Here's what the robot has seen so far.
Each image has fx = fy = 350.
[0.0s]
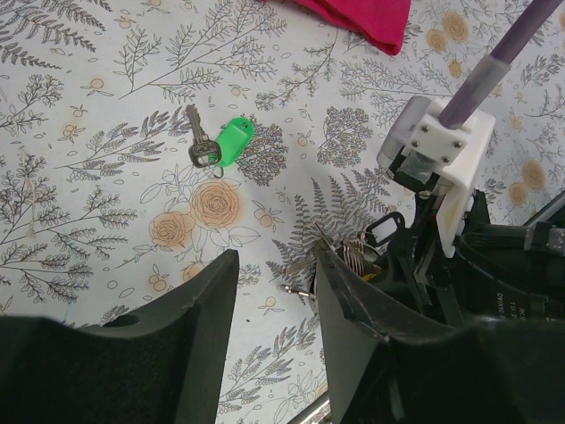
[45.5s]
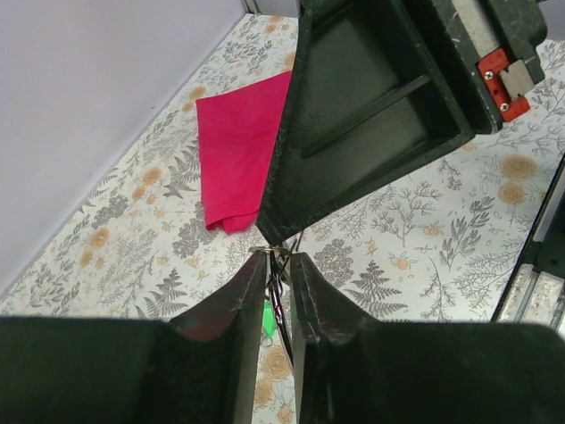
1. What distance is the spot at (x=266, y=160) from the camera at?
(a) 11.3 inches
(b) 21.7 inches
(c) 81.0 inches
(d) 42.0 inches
(b)
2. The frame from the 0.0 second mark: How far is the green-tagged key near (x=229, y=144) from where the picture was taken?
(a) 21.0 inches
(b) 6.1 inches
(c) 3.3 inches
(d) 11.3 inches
(d)
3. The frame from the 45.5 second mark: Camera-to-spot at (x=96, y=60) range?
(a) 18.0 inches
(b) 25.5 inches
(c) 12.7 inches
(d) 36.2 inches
(b)
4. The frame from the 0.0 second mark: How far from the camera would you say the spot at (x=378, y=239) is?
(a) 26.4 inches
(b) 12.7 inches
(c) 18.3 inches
(b)
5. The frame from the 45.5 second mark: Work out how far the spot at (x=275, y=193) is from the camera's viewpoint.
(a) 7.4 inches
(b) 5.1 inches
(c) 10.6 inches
(b)
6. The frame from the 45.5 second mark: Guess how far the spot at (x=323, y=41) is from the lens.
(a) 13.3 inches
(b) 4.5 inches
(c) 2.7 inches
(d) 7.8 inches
(b)
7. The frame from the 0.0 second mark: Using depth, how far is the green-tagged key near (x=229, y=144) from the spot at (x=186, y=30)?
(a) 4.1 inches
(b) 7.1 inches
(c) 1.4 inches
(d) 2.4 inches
(a)
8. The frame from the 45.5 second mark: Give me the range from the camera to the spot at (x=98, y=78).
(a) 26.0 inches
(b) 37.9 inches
(a)
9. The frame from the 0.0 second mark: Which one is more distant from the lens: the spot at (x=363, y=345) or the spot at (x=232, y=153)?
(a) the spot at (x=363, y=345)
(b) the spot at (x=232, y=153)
(b)
